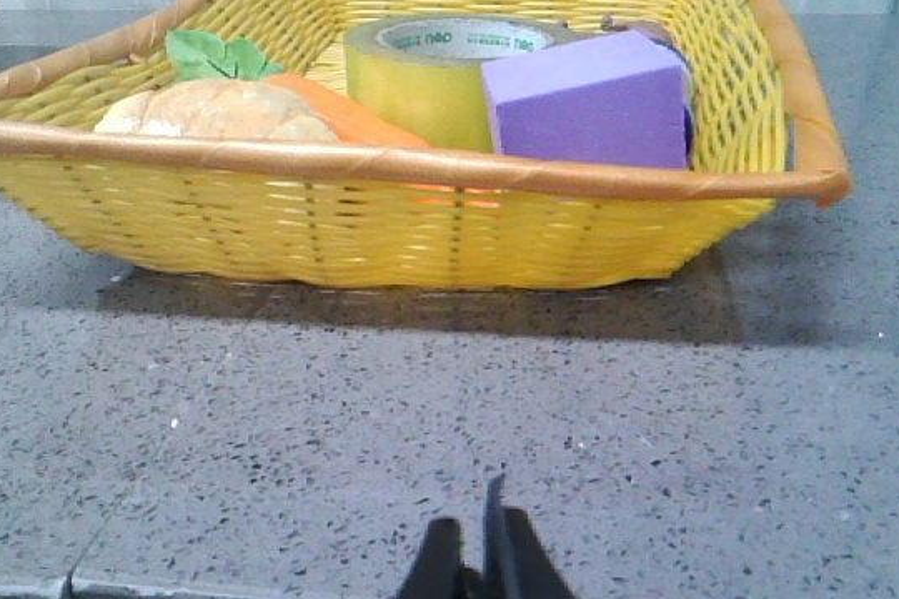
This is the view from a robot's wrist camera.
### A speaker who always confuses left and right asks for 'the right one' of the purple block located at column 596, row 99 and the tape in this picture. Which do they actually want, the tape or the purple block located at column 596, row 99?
the tape

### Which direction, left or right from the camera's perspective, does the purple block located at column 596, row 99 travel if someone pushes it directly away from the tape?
right

